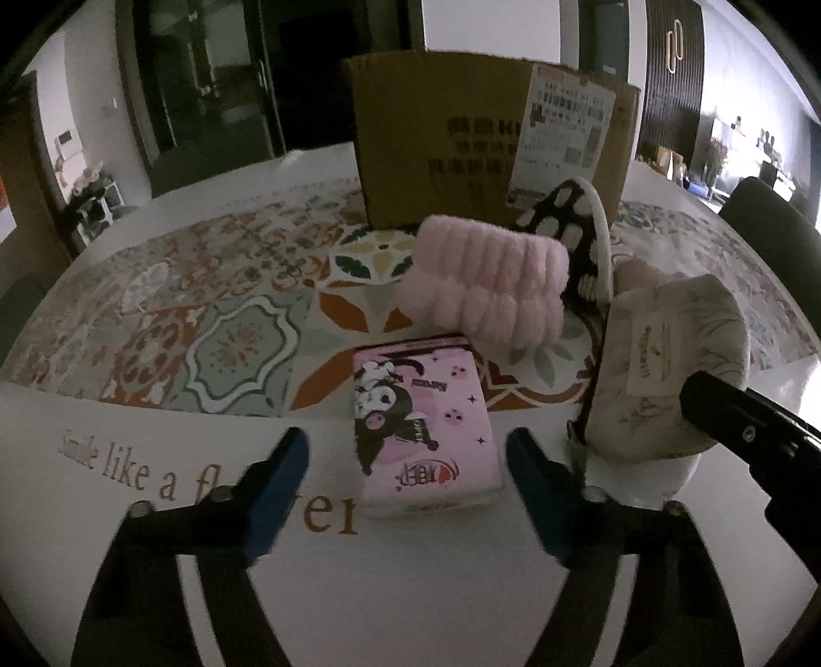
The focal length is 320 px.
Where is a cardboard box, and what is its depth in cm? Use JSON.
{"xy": [437, 116], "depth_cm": 18.0}
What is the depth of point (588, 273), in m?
0.16
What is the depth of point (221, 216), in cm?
34.7
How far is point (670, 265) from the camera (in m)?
0.22
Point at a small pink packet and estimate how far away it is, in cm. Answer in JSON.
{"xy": [426, 450], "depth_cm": 10.6}
